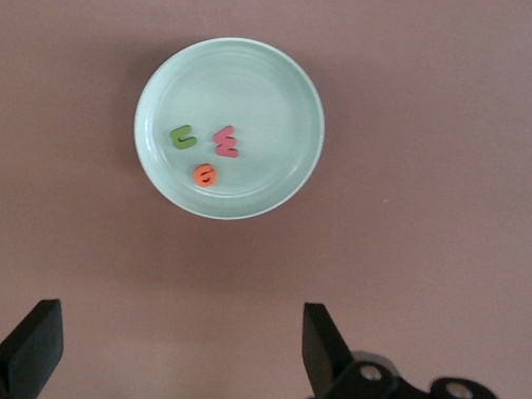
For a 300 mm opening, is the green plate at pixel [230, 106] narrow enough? yes
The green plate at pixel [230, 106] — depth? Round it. 0.44 m
